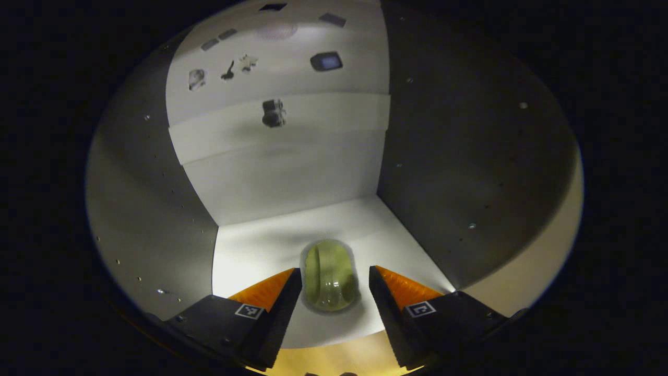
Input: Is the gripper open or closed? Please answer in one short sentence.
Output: The gripper is open.
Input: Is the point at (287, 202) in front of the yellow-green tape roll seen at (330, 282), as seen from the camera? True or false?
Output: false
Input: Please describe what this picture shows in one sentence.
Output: A fisheye view shows two black and orange gripper fingers on either side of a rounded yellow-green object on a white surface, with pale and dark panels around it.
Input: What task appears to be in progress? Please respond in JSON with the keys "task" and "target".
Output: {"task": "apparently positioning the gripper to grasp an object", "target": "rounded yellow-green object"}
